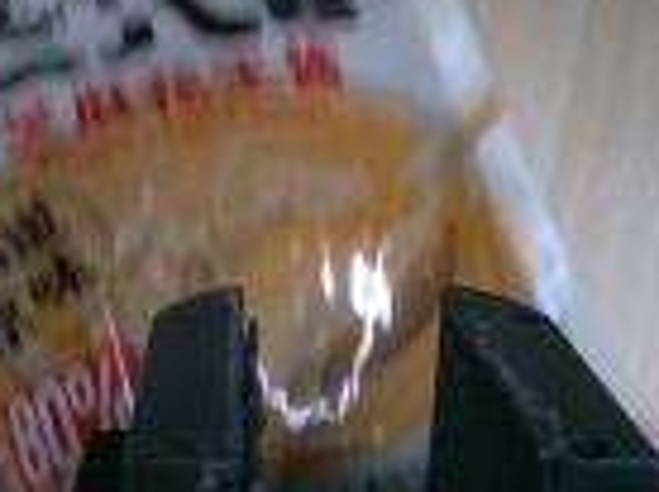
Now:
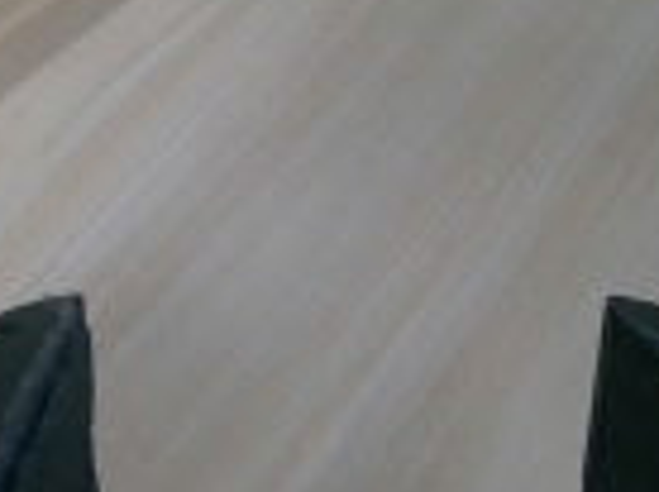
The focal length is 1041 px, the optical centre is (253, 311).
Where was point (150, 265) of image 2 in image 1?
out of view
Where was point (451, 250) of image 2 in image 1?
out of view
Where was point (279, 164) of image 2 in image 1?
out of view
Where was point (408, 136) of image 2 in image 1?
out of view
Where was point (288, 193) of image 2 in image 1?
out of view
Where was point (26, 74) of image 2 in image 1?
out of view
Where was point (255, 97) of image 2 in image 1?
out of view
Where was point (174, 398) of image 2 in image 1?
out of view
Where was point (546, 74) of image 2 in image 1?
out of view
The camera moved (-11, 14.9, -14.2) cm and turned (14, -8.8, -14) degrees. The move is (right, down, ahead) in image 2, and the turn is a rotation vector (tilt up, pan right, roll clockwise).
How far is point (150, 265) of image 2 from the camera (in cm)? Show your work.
Match in image 1: out of view, so can't triangulate
Depth ≈ 19.8 cm
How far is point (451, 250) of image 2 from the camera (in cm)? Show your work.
Match in image 1: out of view, so can't triangulate
Depth ≈ 20.3 cm
